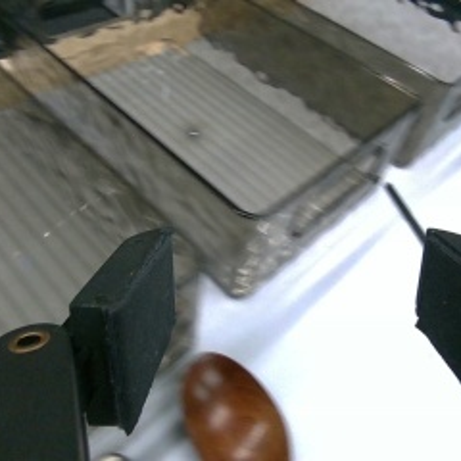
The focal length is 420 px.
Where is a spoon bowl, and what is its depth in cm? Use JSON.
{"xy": [233, 412], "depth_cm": 19.0}
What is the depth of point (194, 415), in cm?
18.9
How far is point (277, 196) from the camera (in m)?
0.296
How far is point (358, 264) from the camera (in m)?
0.271
